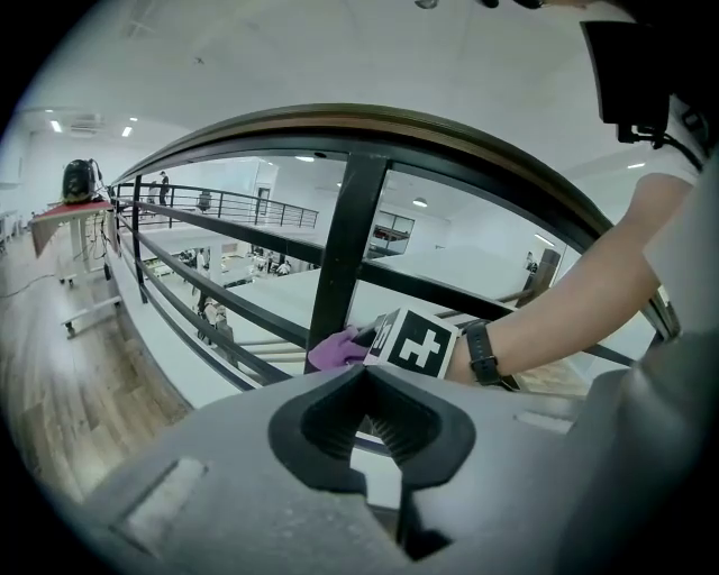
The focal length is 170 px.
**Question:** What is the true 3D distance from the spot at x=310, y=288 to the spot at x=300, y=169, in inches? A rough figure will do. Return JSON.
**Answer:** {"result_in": 228}

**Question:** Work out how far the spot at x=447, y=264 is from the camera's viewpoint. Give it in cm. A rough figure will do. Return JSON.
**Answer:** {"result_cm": 160}

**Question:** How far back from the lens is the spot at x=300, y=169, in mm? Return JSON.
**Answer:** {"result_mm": 5467}

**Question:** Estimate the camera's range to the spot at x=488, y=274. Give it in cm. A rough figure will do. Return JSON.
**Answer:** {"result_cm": 151}

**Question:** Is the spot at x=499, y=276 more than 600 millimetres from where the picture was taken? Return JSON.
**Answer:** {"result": true}

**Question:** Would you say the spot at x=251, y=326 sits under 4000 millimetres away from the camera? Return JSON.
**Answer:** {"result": true}

